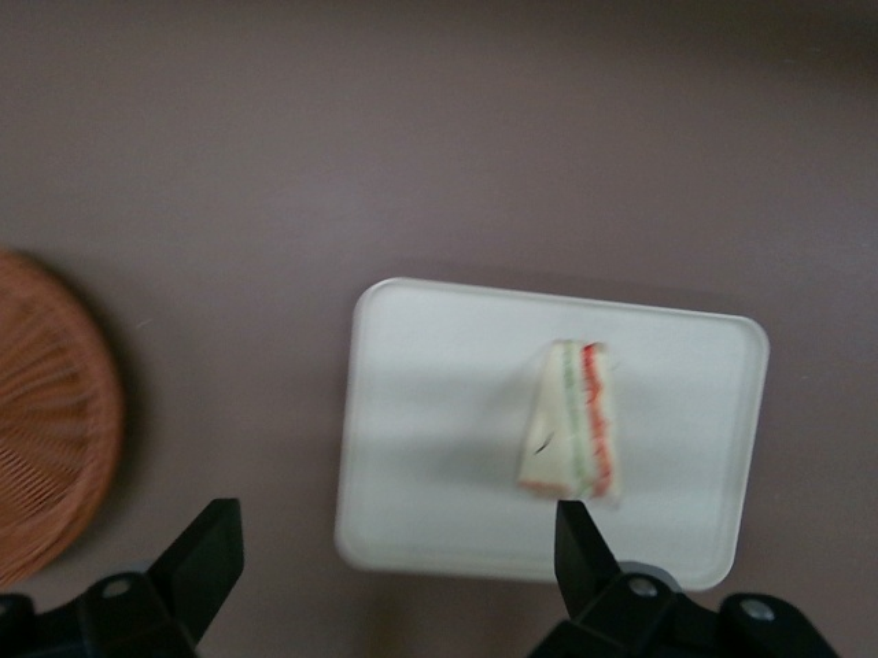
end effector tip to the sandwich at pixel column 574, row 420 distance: 35 centimeters
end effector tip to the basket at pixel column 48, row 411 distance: 44 centimeters
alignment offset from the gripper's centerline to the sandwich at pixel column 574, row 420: 14 centimeters to the right, then 8 centimeters down
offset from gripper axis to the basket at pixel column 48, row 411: 33 centimeters to the left, then 6 centimeters down
